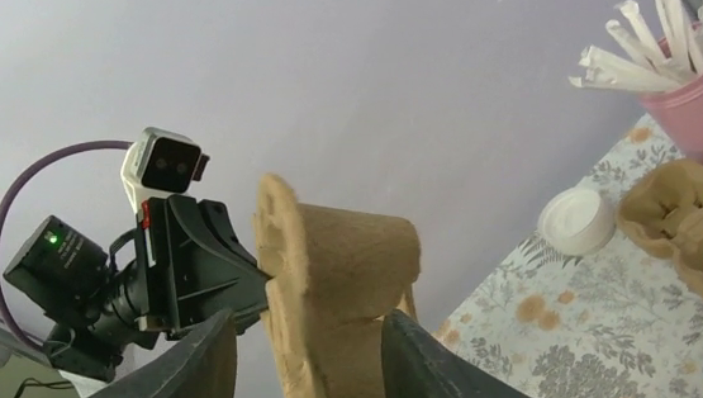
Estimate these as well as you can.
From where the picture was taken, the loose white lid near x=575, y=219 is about 76 centimeters away.
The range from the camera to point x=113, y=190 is 78 centimeters.
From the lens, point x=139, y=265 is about 37 centimeters away.
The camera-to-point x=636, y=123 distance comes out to 90 centimeters.
